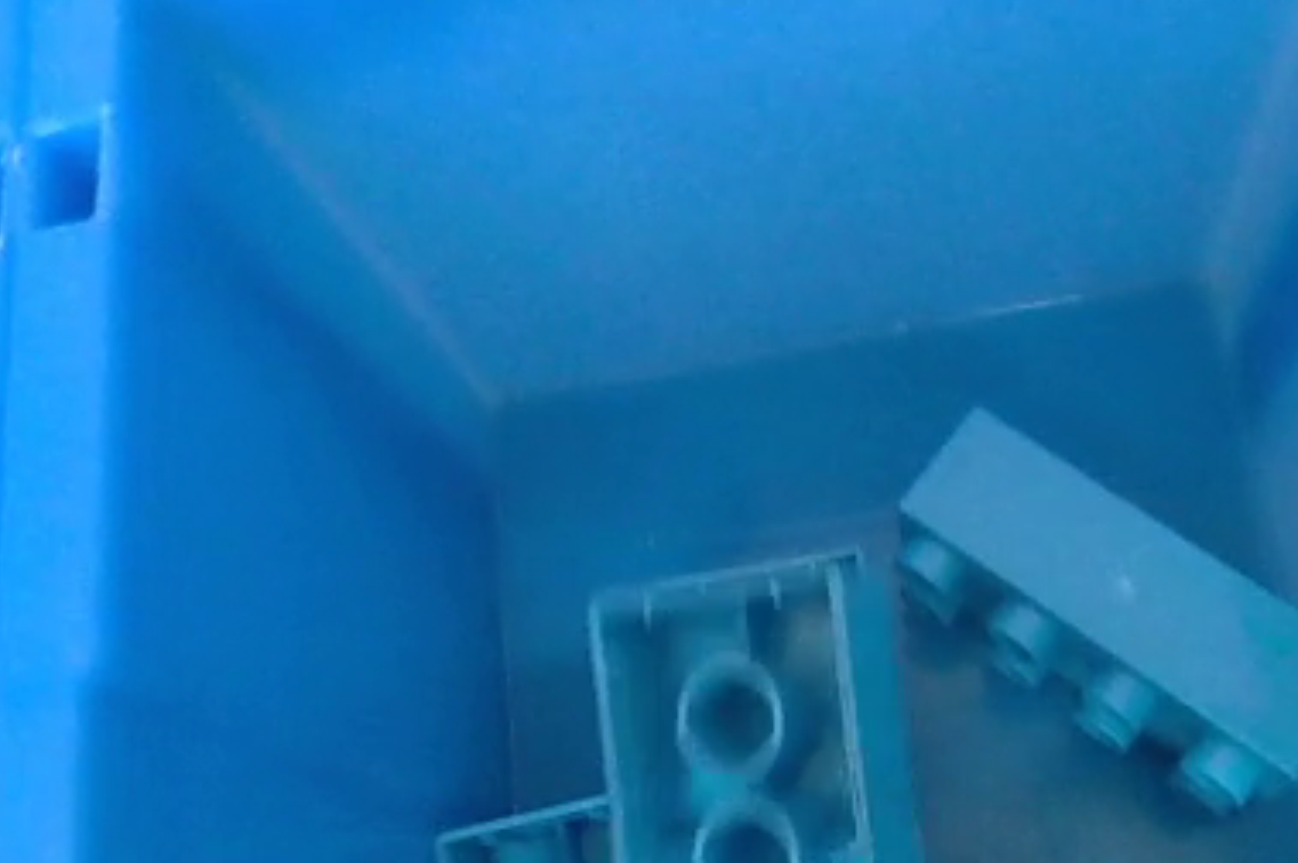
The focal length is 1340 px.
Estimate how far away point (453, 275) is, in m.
0.198
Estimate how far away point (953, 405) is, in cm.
22.0
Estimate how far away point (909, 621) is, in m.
0.214
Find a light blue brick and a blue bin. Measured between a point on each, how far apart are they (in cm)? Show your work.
Light blue brick: at (1176, 652), depth ≈ 17.6 cm
Blue bin: at (542, 196), depth ≈ 18.2 cm
Gap in the image plane ≈ 10.4 cm
Depth gap = 18.2 − 17.6 = 0.6 cm
Total distance = √(gap in the image plane² + depth gap²) = √(10.4² + 0.6²) = 10.4 cm
